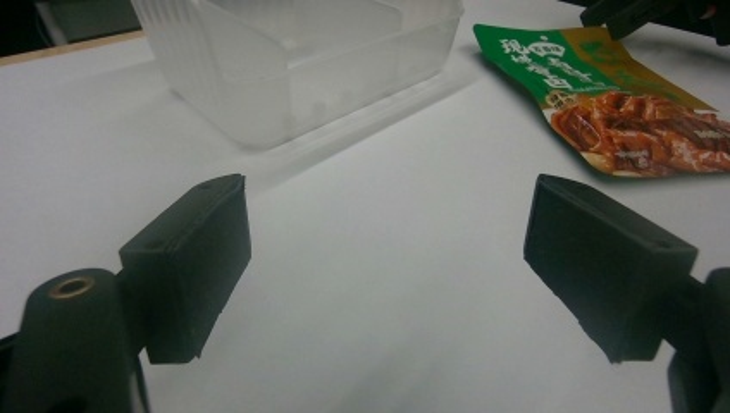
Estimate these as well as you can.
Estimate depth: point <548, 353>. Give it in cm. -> ~15.1 centimetres
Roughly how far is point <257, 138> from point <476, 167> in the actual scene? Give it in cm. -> ~14.1 centimetres
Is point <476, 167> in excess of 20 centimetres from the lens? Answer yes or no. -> Yes
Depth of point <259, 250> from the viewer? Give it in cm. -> ~18.0 centimetres
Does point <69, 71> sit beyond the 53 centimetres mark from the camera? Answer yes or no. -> No
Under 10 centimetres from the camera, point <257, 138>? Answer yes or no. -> No
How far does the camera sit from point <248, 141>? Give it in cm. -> ~23.9 centimetres
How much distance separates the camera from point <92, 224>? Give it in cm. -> ~18.6 centimetres
